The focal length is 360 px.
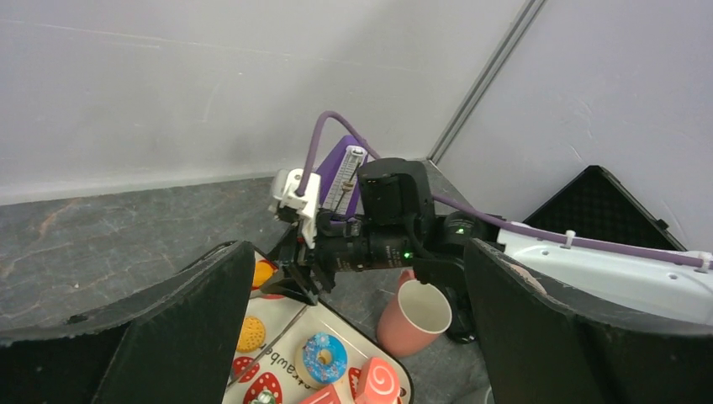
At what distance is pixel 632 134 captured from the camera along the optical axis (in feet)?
2.20

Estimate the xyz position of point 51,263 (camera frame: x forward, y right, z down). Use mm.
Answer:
(451, -389, 76)

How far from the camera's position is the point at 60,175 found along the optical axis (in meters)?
0.52

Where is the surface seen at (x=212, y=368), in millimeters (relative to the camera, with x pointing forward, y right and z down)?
(107, -44, 49)

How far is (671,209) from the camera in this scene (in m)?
0.64

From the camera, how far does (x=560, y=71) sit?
2.467 feet

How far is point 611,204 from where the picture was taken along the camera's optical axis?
66.6cm

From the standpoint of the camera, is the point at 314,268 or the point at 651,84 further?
the point at 651,84

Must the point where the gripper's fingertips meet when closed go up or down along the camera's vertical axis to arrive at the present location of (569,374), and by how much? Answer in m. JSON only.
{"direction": "down", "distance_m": 0.017}

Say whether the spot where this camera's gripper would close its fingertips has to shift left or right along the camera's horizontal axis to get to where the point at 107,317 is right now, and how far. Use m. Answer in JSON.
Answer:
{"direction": "left", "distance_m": 0.051}

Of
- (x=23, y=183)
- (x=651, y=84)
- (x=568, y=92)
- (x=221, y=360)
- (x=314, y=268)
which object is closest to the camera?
(x=221, y=360)

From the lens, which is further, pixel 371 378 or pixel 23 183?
pixel 23 183

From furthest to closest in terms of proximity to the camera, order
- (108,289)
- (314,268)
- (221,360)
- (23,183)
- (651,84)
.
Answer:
(651,84), (23,183), (108,289), (314,268), (221,360)

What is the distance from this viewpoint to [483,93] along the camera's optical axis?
0.89 m

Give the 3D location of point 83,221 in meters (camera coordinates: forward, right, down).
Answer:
(0.505, -0.391, 0.026)

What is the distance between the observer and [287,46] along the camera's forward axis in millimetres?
568

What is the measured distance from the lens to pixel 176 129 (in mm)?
571

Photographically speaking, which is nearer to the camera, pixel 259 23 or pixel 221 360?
pixel 221 360

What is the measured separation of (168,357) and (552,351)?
0.285 feet

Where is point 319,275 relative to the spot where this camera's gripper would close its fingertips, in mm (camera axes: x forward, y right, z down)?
(258, -46, 63)

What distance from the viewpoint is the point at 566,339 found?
0.246 feet

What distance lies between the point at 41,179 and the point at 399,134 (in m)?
0.68

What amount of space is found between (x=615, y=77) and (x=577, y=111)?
86mm

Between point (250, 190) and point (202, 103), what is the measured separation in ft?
0.57

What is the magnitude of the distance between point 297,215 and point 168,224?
303 mm

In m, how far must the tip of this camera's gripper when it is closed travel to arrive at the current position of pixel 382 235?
0.23

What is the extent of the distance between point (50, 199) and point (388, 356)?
0.53 metres
